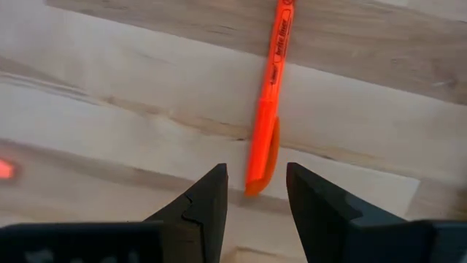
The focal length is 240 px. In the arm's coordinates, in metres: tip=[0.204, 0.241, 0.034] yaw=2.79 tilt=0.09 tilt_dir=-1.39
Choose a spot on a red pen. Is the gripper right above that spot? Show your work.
Red pen: at (266, 102)
Where the gripper would land: (257, 144)
Offset right in the picture ≈ 0.005 m
Offset up in the picture ≈ 0.025 m
Picture right, in the arm's axes = (cos(yaw), sin(yaw)) = (cos(2.79), sin(2.79)) = (-0.939, 0.344)
Picture up, in the arm's axes = (-sin(yaw), cos(yaw)) = (-0.344, -0.939)
Move = offset right · picture right + offset up · picture up = 0.005 · (-0.939, 0.344) + 0.025 · (-0.344, -0.939) = (-0.013, -0.022) m
Goal = tip + move = (0.204, 0.241) + (-0.013, -0.022) = (0.191, 0.219) m
Distance to move = √((-0.013)² + (-0.022)²) = 0.026 m
Lined up (within 0.02 m)? 0.026 ≥ 0.02, so no
